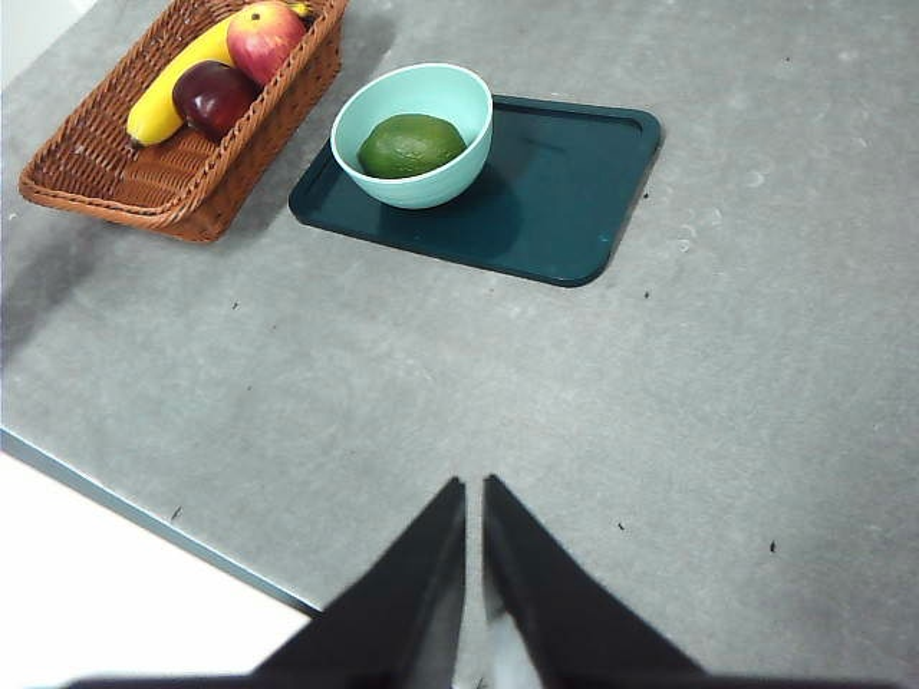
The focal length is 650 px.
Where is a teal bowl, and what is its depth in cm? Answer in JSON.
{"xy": [420, 101], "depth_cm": 50.7}
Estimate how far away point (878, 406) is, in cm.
35.0
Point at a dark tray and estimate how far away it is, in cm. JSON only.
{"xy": [575, 187], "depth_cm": 47.3}
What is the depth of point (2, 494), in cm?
45.3
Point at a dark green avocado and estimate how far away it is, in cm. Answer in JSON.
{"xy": [412, 145], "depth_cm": 46.4}
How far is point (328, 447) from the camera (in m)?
0.412
